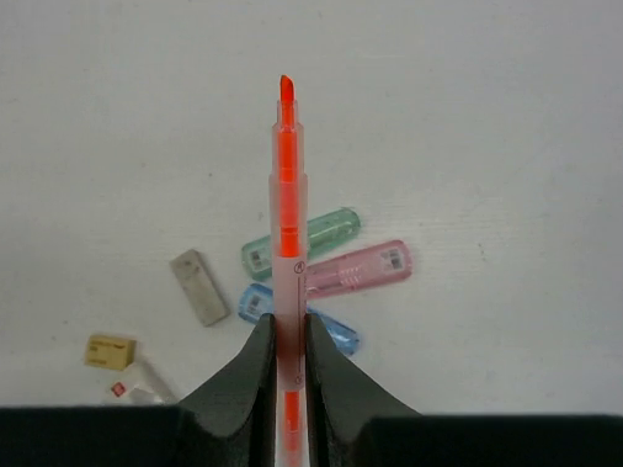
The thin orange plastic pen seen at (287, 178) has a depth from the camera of 0.12 metres.
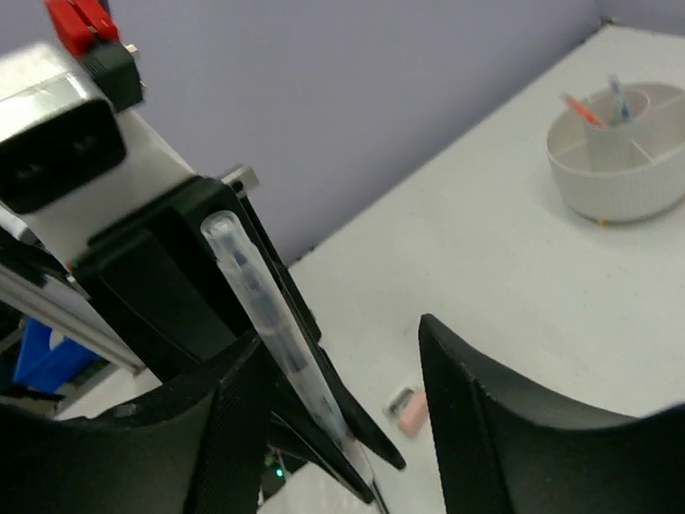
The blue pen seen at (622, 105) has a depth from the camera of 0.43 metres.
